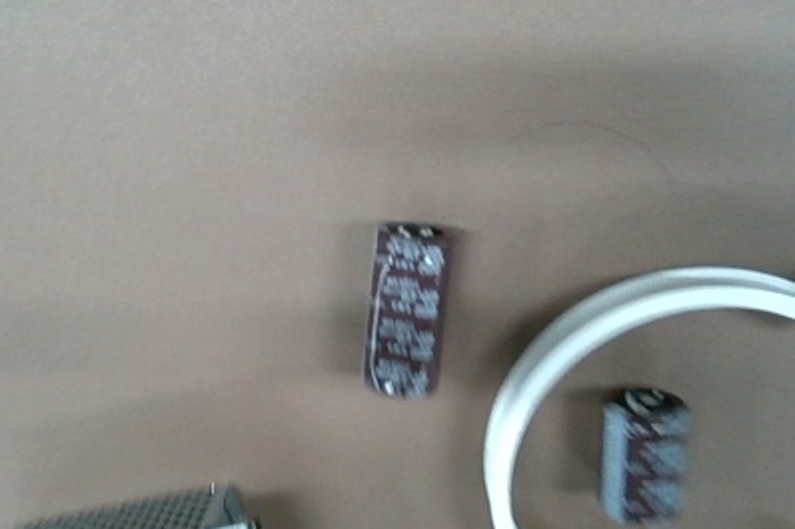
### Where should a robot be, left or right of the dark cylindrical capacitor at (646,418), to pull it away from the side edge of the picture it's nearest? Answer in JSON.
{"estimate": "left"}

### If the dark cylindrical capacitor slid sideways at a constant speed, which way, left or right, would get it out of the photo sooner? Answer in JSON.
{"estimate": "right"}

